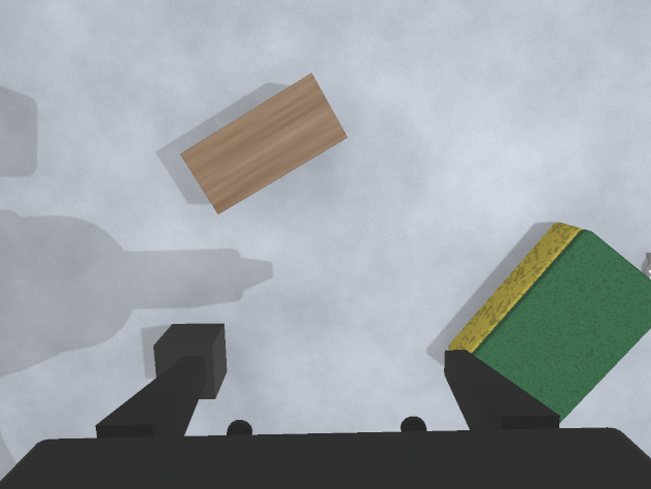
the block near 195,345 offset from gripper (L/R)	left 7 centimeters
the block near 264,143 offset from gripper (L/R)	left 3 centimeters
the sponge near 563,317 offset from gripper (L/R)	right 13 centimeters
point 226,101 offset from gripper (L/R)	left 5 centimeters
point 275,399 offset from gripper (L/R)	left 3 centimeters
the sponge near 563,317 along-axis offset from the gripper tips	11 centimeters
